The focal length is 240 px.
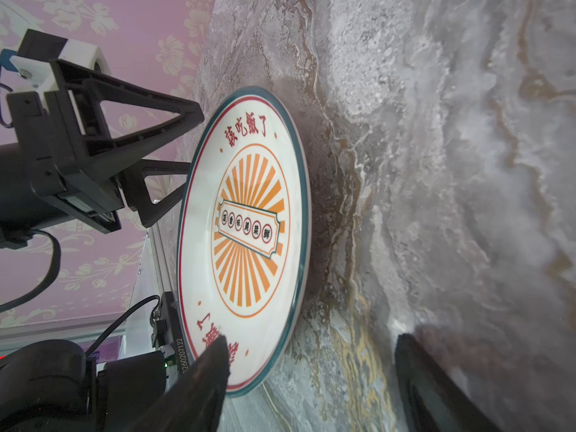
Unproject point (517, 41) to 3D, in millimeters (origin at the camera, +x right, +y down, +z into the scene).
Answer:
(77, -55, 73)

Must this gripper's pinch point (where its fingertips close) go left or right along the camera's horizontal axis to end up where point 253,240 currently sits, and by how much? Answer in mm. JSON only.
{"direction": "left", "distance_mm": 31}

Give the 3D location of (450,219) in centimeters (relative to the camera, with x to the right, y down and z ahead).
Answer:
(6.1, 0.1, 8.5)

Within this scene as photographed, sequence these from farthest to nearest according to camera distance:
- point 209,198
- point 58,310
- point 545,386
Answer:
point 58,310
point 209,198
point 545,386

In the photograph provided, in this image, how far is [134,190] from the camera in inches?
10.16

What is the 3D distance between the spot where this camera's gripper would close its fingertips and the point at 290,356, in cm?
6.1

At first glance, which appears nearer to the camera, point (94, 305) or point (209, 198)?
point (209, 198)

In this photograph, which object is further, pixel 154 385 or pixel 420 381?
pixel 154 385

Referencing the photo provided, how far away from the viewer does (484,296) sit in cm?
7.5

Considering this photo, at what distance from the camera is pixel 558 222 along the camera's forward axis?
6.3 cm

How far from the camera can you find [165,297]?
0.342m

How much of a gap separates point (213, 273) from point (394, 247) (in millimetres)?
159

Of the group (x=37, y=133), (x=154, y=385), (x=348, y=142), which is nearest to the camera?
(x=348, y=142)

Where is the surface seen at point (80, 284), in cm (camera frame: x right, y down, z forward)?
(-40.4, 12.5, 52.3)

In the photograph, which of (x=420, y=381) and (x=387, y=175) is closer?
(x=420, y=381)

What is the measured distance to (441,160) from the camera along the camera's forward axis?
0.089m

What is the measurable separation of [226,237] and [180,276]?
6.8 cm

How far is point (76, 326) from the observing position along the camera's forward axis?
1.816ft

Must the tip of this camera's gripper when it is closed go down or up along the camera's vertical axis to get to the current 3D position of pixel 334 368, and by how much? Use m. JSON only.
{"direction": "down", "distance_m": 0.023}

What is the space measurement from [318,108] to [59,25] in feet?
1.315

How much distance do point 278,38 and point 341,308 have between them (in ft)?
0.634

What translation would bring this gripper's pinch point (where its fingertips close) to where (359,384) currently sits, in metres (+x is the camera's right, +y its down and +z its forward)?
(0.025, 0.023, 0.014)

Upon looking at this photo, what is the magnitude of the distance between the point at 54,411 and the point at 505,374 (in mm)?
296

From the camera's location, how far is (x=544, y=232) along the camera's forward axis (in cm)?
6.5

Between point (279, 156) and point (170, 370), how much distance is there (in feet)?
0.855

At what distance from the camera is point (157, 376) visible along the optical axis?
0.871 ft

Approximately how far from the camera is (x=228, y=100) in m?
0.189
